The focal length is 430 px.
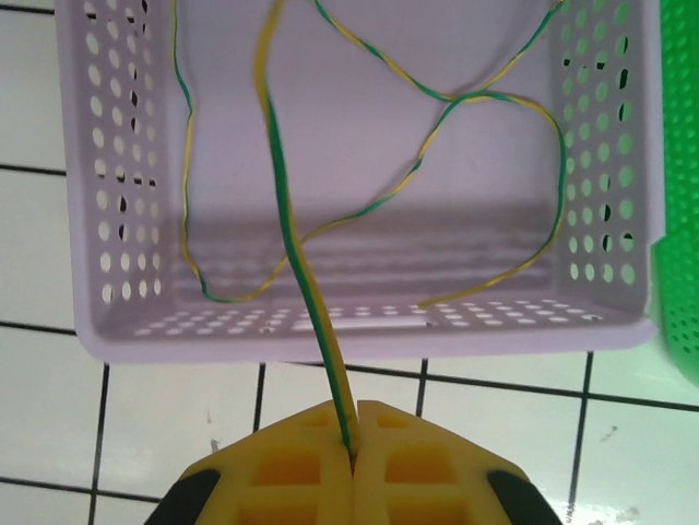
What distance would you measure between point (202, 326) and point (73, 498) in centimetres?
17.2

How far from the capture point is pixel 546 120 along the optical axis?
0.26m

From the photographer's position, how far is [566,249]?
0.811ft

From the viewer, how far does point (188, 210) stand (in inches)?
10.48

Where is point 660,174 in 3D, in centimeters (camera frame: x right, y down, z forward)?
(13.1, -3.8, 17.8)

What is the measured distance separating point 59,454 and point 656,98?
0.38 metres

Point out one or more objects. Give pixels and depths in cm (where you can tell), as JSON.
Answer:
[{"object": "green-yellow cable", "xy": [286, 219]}, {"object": "lavender basket", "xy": [492, 326], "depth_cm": 18.9}]

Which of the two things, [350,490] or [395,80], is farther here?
[395,80]

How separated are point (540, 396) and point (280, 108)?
0.24 m

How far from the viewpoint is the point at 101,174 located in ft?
0.67

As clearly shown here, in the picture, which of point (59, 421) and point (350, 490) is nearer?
point (350, 490)

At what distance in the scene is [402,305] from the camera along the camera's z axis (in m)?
0.25

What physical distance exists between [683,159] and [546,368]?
134 millimetres

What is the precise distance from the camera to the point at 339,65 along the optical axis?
0.856 ft

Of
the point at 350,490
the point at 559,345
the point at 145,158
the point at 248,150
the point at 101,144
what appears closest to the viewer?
the point at 350,490

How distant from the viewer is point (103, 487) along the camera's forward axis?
27.4 cm

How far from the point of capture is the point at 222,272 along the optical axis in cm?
26.6

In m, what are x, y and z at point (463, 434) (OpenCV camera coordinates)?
(0.072, 0.105, 0.265)
